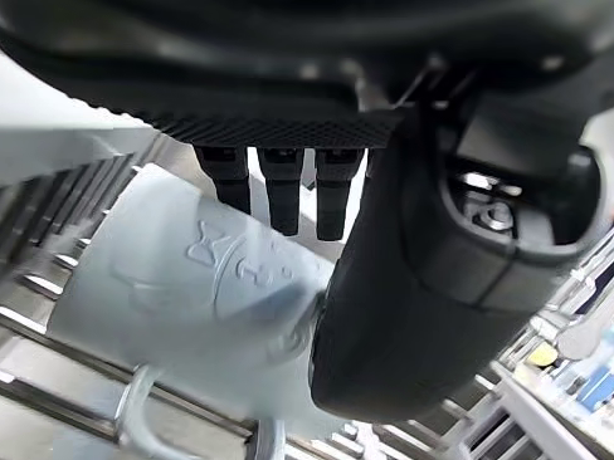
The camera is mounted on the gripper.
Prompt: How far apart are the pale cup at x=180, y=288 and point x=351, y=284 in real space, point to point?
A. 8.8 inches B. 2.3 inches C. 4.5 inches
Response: B

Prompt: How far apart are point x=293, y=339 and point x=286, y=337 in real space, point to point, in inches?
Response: 0.1 inches.

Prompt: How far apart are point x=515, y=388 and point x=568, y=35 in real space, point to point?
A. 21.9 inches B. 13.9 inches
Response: B

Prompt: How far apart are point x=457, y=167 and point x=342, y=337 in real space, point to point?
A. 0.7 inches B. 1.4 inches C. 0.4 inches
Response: B

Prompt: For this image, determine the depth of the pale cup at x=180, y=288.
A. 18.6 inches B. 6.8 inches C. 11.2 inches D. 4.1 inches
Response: D

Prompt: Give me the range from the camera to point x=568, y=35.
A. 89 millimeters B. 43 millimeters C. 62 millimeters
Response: B

